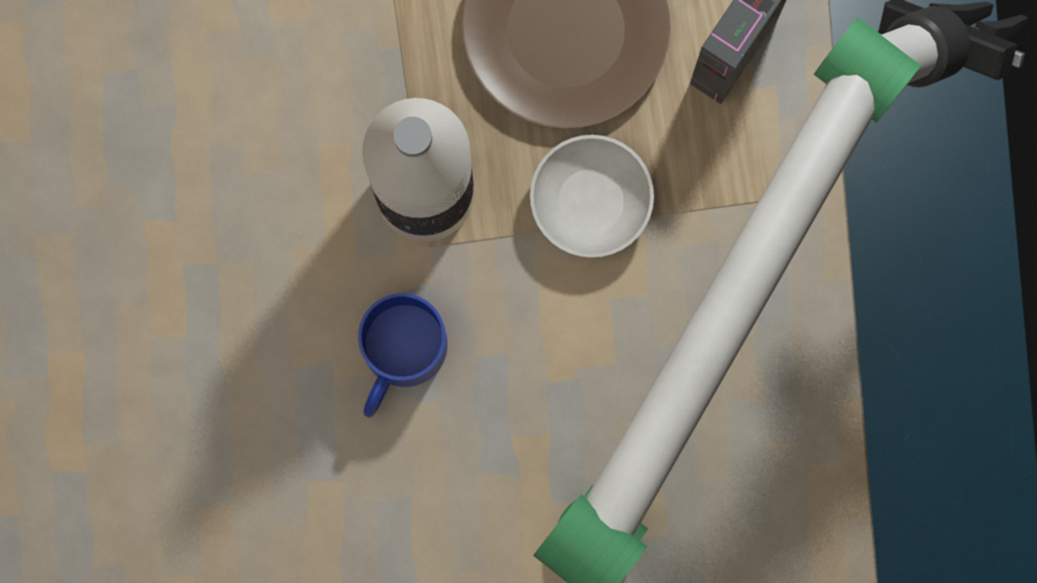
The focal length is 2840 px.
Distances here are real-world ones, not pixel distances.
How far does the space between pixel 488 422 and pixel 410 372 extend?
8.2 cm

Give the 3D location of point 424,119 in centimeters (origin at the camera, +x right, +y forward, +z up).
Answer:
(-7.5, 227.3, 13.8)

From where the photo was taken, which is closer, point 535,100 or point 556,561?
point 556,561

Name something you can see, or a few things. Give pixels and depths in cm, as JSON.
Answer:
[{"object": "bowl", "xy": [591, 196], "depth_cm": 254.1}]

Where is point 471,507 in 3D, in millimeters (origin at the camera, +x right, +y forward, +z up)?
(-42, 2516, -191)

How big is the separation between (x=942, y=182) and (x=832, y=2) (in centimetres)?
24.3

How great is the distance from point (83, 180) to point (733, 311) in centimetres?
75.4

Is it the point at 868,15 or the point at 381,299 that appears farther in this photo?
the point at 868,15

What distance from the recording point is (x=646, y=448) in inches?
78.94

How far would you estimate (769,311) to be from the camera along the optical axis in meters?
2.54

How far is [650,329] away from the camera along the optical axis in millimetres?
2533

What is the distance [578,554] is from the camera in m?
1.98

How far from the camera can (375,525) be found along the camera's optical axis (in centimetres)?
251.4

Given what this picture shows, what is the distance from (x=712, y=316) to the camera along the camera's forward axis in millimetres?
2039

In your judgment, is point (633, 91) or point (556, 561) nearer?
point (556, 561)

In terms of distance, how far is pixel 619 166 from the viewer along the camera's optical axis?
8.320 feet

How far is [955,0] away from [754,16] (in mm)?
928

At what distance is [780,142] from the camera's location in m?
2.55
